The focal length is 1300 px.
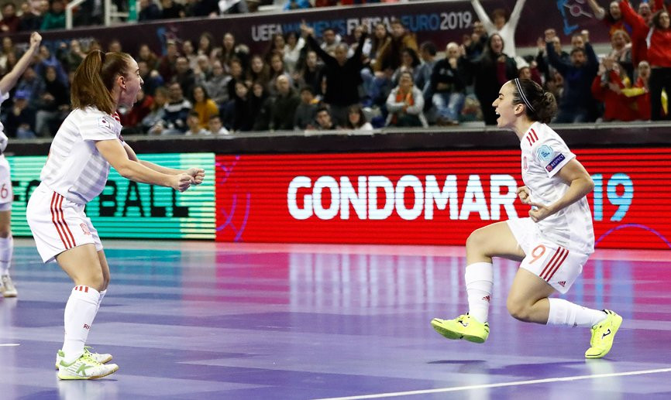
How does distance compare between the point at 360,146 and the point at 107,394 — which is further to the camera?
the point at 360,146

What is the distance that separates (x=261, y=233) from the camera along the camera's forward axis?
2281cm

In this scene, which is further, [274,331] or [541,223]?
[274,331]

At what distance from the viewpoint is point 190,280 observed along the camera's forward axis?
1569cm

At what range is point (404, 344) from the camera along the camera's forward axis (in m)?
9.77

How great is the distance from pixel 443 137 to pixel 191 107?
215 inches

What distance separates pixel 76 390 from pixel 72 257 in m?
0.85

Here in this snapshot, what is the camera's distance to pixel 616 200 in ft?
64.1

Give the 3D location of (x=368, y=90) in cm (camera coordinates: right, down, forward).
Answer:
(57, -189, 2245)

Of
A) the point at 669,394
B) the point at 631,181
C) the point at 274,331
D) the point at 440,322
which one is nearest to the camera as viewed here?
the point at 669,394

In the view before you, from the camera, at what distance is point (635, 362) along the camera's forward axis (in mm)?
8695

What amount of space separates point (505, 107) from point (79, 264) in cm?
315

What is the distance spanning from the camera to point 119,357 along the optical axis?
924 centimetres

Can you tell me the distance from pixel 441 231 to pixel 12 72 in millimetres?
9642

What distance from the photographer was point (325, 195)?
22.0m

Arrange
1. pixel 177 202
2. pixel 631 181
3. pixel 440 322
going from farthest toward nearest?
pixel 177 202 > pixel 631 181 > pixel 440 322

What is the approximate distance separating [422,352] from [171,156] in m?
14.8

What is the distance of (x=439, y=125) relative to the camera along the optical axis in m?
21.1

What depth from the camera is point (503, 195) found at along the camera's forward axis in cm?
2036

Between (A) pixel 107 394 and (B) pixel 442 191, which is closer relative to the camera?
(A) pixel 107 394

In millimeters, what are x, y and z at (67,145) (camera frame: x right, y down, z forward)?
(-1689, -342, 8180)

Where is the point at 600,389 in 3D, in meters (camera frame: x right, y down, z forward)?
(1.54, 1.10, 7.54)

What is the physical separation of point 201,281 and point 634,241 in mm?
7244
